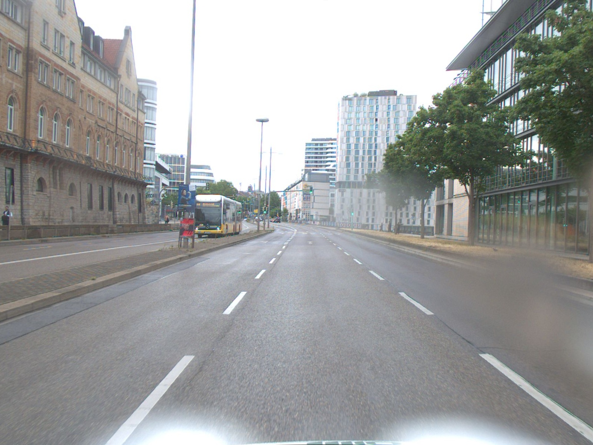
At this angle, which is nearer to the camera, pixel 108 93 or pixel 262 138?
pixel 108 93

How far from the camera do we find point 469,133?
109 ft

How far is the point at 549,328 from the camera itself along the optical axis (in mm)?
8834

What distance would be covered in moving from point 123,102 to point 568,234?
49.9 meters

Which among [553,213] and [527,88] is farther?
[553,213]

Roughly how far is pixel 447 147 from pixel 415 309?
24362 millimetres

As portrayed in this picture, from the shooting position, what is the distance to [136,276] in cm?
1581

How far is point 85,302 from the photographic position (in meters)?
11.4

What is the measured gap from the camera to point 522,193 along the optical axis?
4223 centimetres

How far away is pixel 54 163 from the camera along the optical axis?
4740 centimetres

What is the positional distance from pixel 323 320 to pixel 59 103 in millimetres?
45075

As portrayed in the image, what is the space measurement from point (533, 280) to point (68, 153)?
44.4 m

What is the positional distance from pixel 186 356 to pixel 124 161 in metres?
65.9

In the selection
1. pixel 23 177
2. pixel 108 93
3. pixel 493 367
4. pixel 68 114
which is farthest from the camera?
pixel 108 93

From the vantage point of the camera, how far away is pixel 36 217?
4463 cm

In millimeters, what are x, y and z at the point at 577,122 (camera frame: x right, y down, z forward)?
(9955, -3365, 20768)

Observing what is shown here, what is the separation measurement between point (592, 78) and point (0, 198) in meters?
36.9

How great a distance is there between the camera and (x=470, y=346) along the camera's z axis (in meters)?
7.46

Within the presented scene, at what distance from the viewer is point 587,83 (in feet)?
59.5

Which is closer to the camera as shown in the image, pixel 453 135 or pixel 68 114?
pixel 453 135

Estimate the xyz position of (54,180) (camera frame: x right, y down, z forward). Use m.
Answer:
(-19.12, -3.15, 48.26)

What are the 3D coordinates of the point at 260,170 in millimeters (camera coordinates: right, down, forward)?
(-4049, -5545, 67284)

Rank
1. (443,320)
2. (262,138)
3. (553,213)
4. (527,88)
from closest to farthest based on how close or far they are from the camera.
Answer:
(443,320)
(527,88)
(553,213)
(262,138)
